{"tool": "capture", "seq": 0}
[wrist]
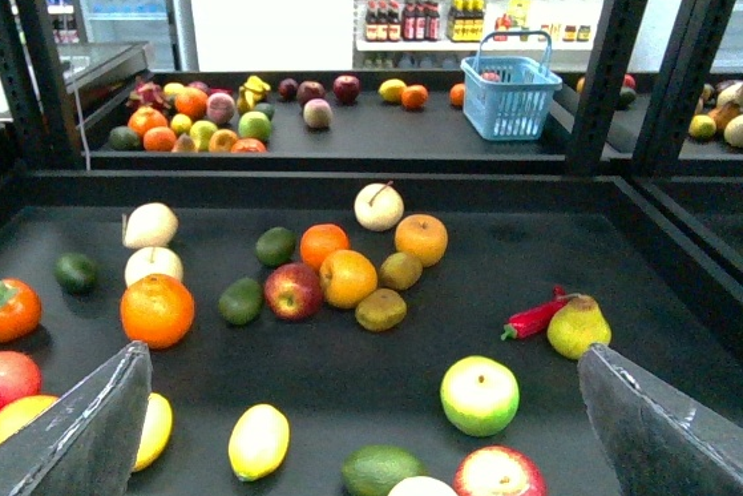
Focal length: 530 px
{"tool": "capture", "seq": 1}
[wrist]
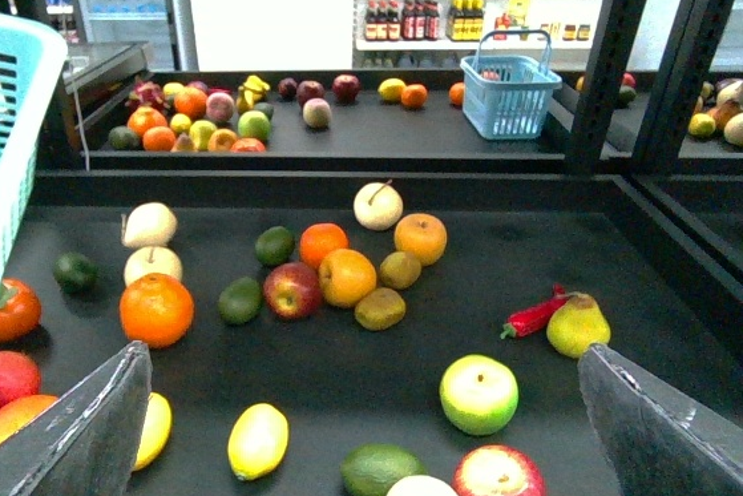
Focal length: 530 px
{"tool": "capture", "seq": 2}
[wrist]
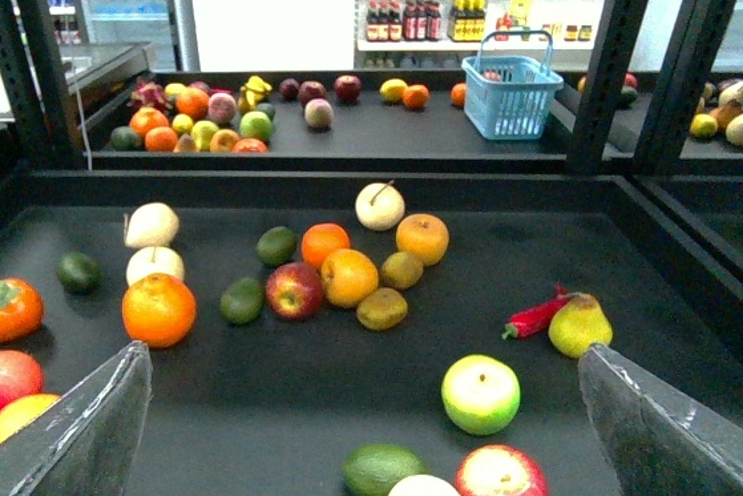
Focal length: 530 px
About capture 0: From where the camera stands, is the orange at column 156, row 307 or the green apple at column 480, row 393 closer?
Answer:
The green apple.
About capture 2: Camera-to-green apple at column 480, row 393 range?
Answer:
Around 56.2 cm.
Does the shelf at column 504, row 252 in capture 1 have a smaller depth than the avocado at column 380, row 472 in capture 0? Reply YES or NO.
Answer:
NO.
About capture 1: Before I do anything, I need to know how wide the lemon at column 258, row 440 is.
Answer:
Around 6.1 cm.
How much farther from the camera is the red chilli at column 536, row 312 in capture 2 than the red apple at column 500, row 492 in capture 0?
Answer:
26.8 cm.
